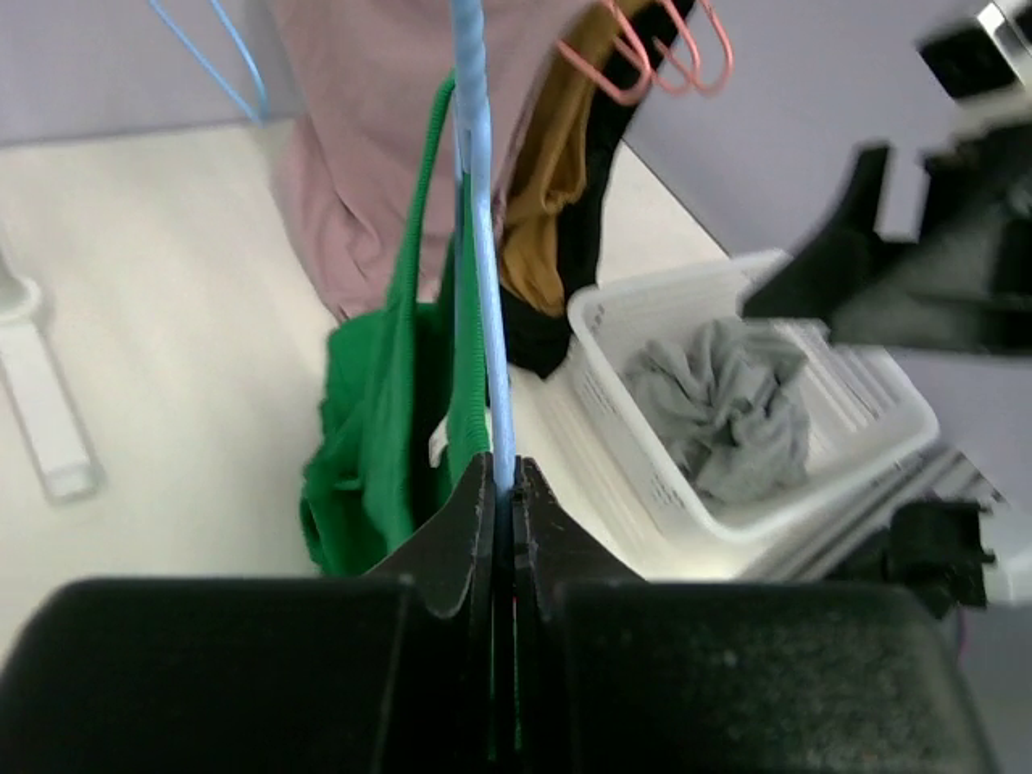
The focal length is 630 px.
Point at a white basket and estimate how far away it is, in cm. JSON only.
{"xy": [873, 420], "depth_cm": 69.2}
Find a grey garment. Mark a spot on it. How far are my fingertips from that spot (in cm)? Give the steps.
Where the fingertips would meet: pixel (510, 474), depth ≈ 14.9 cm
Grey garment: pixel (721, 402), depth ≈ 61.3 cm
Ahead = object depth − fingertip depth = 61.3 − 14.9 = 46.4 cm
Right of the fingertips ≈ 20.0 cm
Down from the fingertips ≈ -1.0 cm
Total distance = √(ahead² + right² + down²) = √(46.4² + 20.0² + (-1.0)²) = 50.5 cm
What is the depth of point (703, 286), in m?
0.67
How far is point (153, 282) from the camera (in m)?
0.57
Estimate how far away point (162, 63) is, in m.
0.62
